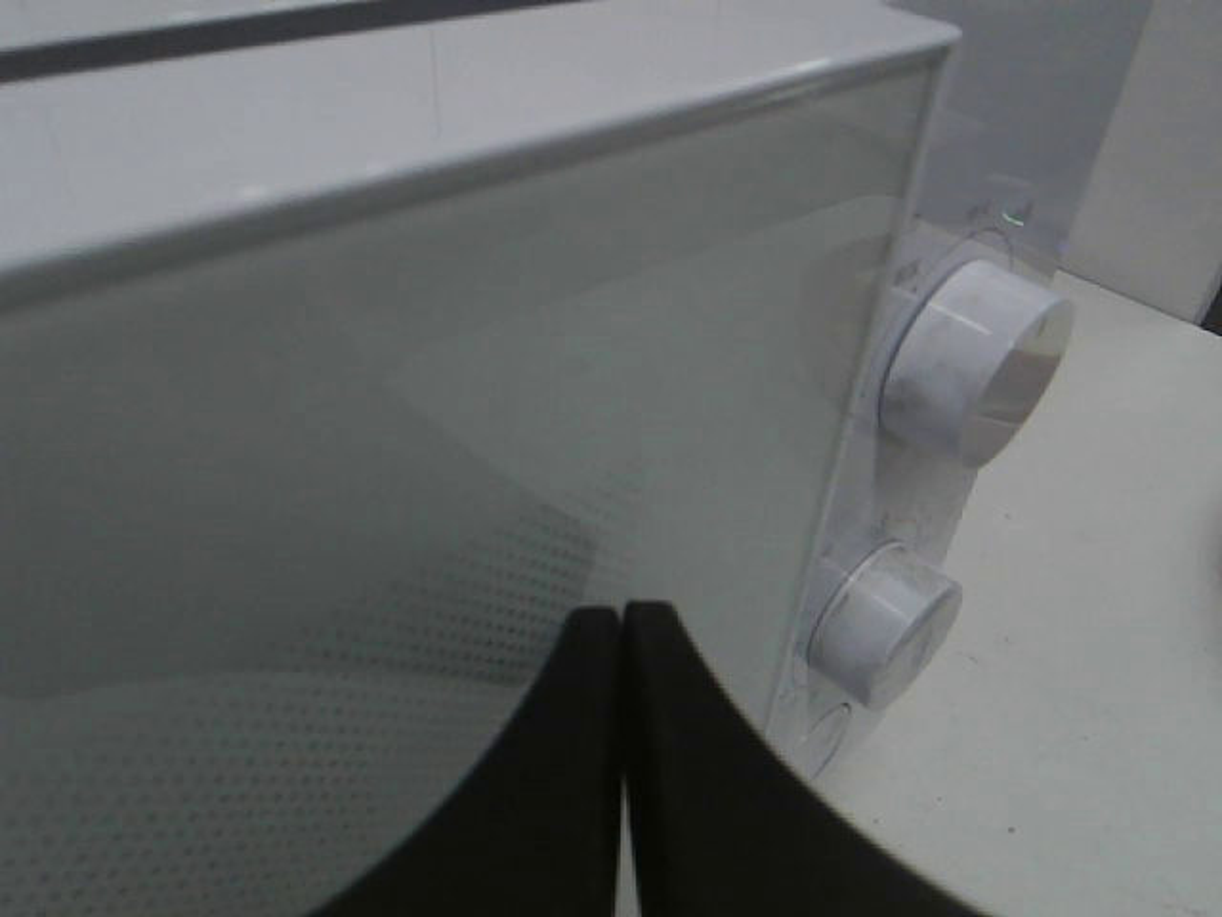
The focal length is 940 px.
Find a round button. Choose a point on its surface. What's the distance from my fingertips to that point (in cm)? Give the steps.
Where the fingertips would meet: pixel (606, 664), depth ≈ 12.1 cm
Round button: pixel (888, 619), depth ≈ 20.2 cm
Forward = object depth - fingertip depth = 20.2 - 12.1 = 8.1 cm
Right of the fingertips ≈ 6.0 cm
Down from the fingertips ≈ 1.2 cm
Distance = √(forward² + right² + down²) = √(8.1² + 6.0² + 1.2²) = 10.2 cm
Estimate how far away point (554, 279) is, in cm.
9.3
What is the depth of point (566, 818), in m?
0.07
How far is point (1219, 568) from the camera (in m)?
0.40
